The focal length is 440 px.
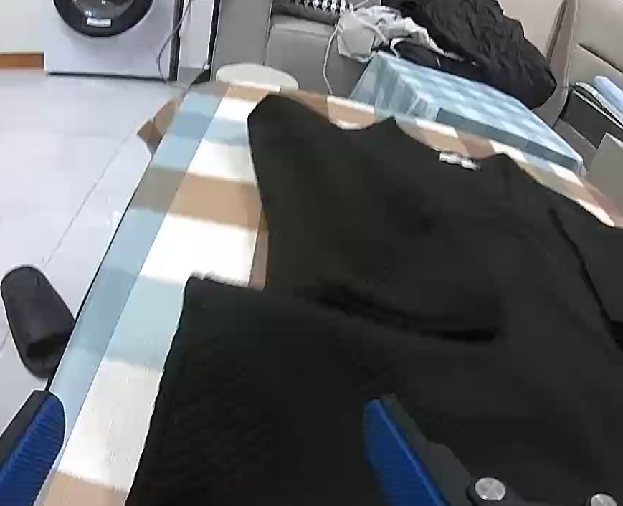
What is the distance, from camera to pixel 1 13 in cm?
170.4

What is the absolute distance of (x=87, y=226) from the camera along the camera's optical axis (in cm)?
108.4

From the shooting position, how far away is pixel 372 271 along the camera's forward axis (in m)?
0.33

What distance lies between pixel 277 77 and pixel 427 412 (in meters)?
1.66

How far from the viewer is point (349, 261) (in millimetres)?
329

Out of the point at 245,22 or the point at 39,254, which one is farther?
the point at 245,22

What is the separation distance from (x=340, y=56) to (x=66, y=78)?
1364 mm

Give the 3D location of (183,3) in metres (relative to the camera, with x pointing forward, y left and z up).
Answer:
(1.751, 0.531, 1.177)

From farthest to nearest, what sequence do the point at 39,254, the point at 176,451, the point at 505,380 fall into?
1. the point at 39,254
2. the point at 505,380
3. the point at 176,451

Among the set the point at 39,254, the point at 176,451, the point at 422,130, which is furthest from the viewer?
the point at 39,254

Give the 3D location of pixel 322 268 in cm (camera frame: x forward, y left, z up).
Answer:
(31.2, -0.8, -1.1)

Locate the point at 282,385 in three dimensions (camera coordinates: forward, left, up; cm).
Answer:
(20.9, 1.3, -6.5)

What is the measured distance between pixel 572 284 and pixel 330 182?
0.28 meters

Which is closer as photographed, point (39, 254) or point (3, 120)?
point (39, 254)

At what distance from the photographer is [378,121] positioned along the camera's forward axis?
0.62 meters

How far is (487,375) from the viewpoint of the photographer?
0.850 feet

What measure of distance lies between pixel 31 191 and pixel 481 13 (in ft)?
6.98

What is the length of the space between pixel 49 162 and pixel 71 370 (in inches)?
53.59

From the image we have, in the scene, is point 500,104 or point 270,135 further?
point 500,104

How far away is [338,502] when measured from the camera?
0.591ft

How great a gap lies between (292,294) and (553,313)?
0.790ft

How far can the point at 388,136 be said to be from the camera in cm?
56.2

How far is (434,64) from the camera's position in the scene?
1.67 metres
